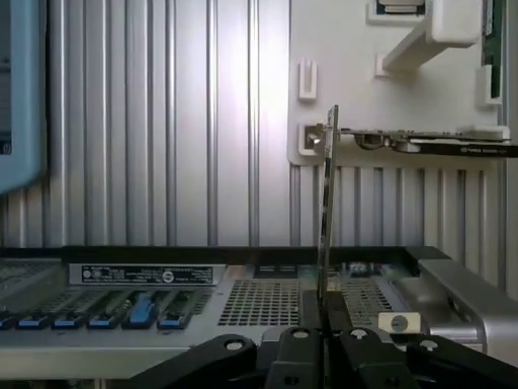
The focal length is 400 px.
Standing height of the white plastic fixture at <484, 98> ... 31 mm
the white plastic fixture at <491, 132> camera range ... 327 mm
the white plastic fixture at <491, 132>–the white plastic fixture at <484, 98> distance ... 41 mm
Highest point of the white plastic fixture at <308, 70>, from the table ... 27 mm
